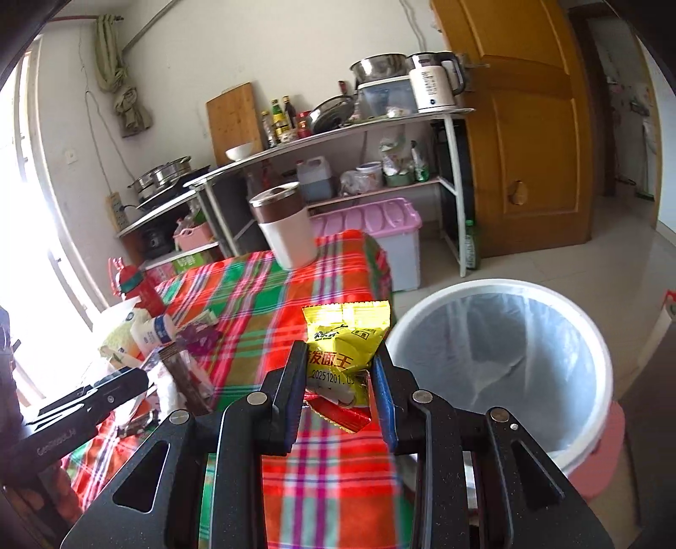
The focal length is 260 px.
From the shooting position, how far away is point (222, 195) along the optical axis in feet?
3.46

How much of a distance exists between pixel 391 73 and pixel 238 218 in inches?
38.09

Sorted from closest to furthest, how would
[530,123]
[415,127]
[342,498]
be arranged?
[342,498] < [530,123] < [415,127]

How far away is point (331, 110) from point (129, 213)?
1262 millimetres

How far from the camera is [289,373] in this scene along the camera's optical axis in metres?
0.09

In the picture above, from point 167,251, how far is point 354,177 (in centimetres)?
106.0

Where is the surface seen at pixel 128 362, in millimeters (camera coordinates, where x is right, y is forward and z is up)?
(-294, 269, -111)

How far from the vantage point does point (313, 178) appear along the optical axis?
1160mm

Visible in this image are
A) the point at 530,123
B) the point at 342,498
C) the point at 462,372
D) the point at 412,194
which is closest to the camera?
the point at 342,498

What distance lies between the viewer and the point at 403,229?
0.90 metres

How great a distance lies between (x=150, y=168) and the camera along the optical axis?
1262mm

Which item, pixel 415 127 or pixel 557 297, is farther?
pixel 415 127

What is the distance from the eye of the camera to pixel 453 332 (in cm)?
30.2

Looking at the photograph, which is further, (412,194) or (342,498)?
(412,194)

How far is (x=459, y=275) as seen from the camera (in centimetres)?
108.8

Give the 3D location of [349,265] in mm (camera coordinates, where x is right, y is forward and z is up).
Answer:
(20, 402, 29)

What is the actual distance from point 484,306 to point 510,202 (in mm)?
983

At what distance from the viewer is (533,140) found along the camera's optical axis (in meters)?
0.76

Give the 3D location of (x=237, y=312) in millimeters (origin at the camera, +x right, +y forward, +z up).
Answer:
(-150, 376, -42)

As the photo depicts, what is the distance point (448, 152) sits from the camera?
0.98 metres

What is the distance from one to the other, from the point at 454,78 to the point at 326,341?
0.99m

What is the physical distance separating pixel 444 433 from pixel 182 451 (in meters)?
0.07

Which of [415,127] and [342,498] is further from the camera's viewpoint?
[415,127]
